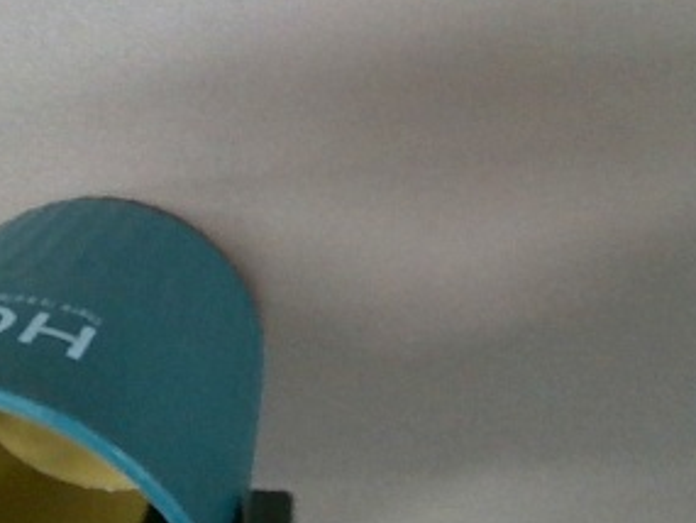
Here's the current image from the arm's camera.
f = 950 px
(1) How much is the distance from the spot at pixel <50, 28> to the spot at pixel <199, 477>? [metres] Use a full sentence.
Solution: The actual distance between the spot at pixel <50, 28> and the spot at pixel <199, 477> is close to 0.107 m.
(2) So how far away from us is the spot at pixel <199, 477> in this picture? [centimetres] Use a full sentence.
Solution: The spot at pixel <199, 477> lies at roughly 14.1 cm from the camera.
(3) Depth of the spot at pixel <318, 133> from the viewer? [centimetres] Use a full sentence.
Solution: Relative to the camera, the spot at pixel <318, 133> sits at a depth of 20.5 cm.
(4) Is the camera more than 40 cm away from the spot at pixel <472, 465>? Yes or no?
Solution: No
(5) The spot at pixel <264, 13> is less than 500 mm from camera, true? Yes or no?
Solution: Yes
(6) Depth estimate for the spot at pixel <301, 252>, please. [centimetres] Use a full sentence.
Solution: Measured from the camera, the spot at pixel <301, 252> is 21.4 cm away.
